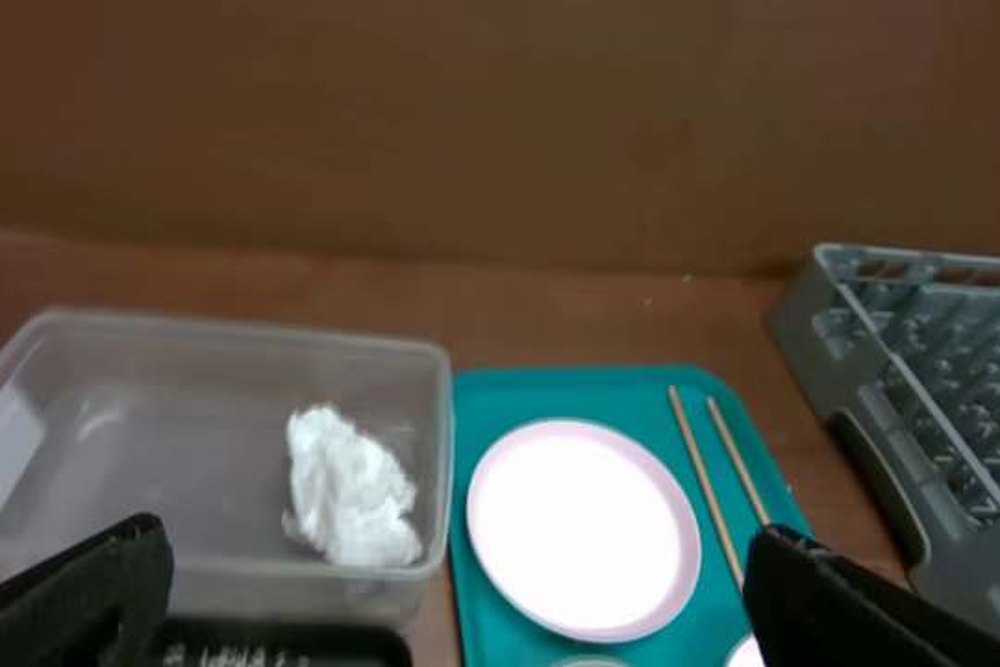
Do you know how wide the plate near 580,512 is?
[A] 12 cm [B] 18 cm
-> [B] 18 cm
